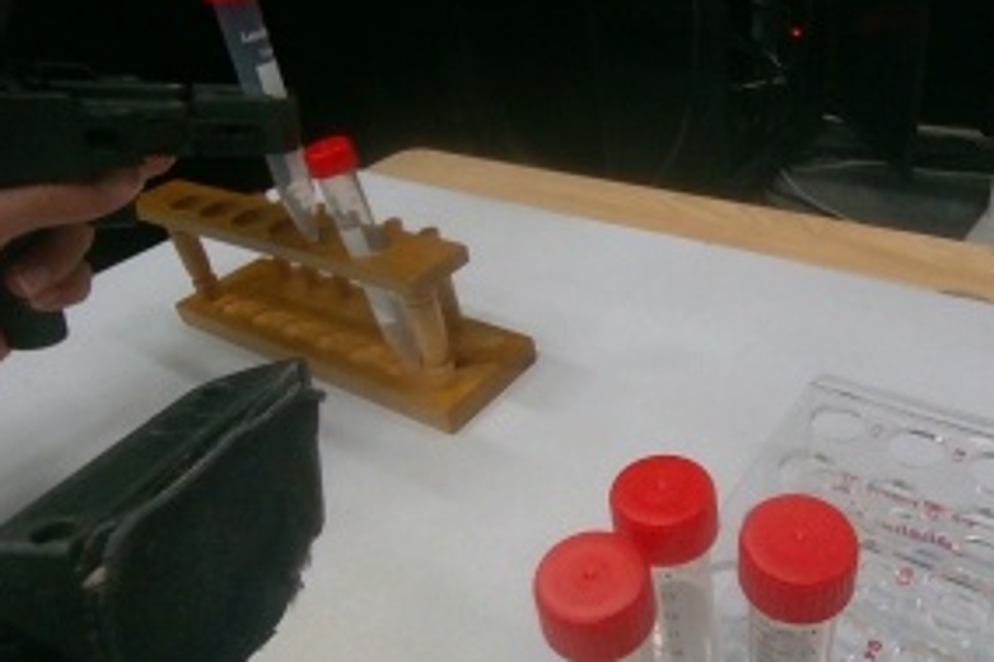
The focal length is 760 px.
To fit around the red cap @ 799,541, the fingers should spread 20mm.
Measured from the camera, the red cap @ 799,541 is 133mm away.
